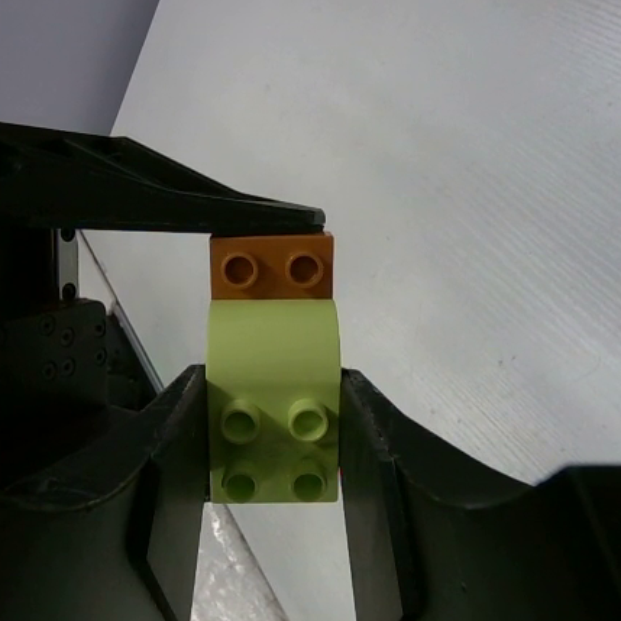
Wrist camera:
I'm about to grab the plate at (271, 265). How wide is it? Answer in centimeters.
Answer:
1.6 cm.
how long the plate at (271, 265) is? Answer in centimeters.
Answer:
3.0 cm.
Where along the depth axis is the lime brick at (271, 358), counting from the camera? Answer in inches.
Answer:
5.3 in.
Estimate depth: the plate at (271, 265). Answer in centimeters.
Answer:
14.3 cm.
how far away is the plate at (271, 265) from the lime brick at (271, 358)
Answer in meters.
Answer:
0.024 m.
